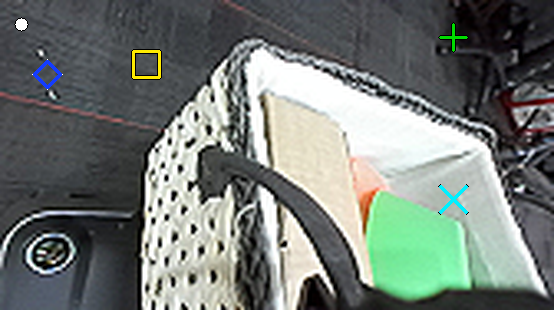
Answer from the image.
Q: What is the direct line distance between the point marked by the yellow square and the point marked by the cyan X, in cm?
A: 74
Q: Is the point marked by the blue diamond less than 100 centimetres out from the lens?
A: Yes
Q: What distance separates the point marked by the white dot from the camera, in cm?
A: 62
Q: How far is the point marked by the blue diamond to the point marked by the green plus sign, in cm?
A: 197
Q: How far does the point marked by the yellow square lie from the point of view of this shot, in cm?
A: 76
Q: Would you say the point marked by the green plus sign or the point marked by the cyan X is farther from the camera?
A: point marked by the green plus sign
